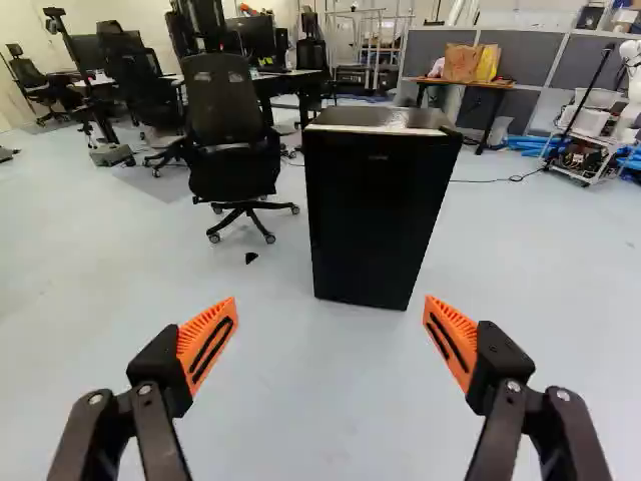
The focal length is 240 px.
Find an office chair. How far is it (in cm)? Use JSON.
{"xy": [229, 145], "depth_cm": 145.5}
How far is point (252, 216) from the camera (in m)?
1.557
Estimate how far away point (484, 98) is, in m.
2.783
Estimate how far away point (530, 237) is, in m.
1.577
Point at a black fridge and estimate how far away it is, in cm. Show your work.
Pixel: (377, 215)
Opposite edges: (307, 199), (437, 212)
Size in pixels = sqrt((437 - 307)^2 + (212 - 199)^2) = 131 px
Physical size: about 44.7 cm
Distance = focal length * physical size / size in pixels = 240 * 44.7 / 131 = 81.9 cm
